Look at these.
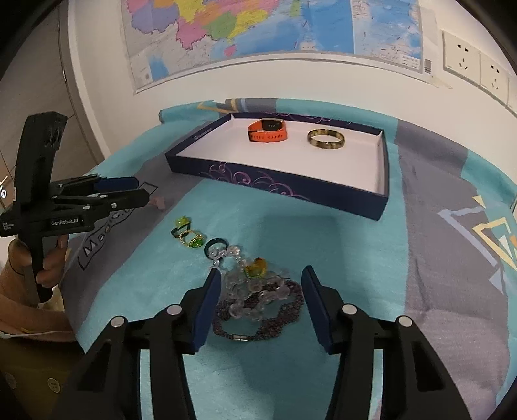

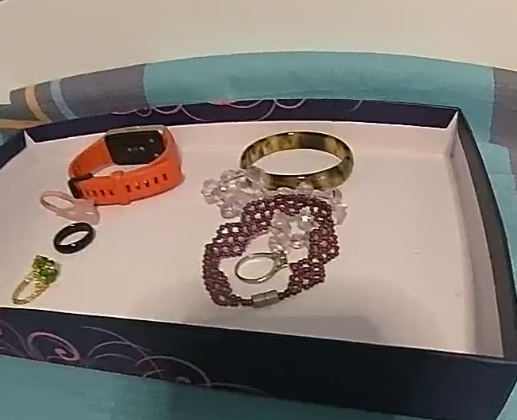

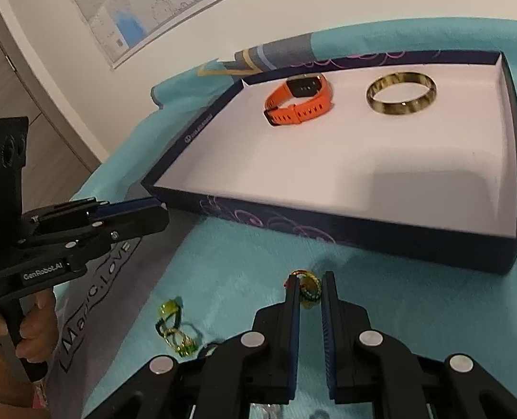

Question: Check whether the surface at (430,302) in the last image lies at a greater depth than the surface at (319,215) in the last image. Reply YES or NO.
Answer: NO

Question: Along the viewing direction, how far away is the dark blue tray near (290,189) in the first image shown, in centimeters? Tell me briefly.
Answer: I'd say 20.0 cm.

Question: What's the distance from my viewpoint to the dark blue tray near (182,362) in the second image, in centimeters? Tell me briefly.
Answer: It's about 14.8 cm away.

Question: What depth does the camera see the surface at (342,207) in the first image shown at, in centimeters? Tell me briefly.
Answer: Around 18.3 cm.

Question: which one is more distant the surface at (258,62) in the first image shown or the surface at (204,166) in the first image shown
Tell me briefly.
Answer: The surface at (258,62) in the first image shown is deeper.

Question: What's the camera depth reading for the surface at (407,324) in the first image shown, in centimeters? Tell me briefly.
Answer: The surface at (407,324) in the first image shown sits about 5.7 cm away.

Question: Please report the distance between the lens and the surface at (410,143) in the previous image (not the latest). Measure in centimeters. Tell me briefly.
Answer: That's 27.7 cm.

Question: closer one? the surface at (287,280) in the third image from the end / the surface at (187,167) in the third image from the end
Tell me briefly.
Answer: The surface at (287,280) in the third image from the end sits closer.

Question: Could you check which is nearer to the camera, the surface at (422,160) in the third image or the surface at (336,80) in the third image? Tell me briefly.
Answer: The surface at (422,160) in the third image is nearer.

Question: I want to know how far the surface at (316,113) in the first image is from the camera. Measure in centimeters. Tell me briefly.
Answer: That's 34.3 cm.

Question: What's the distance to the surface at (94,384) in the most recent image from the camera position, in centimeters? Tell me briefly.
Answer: Roughly 17.7 cm from the viewpoint.

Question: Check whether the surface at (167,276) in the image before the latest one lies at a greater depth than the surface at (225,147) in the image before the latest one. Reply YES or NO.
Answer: NO

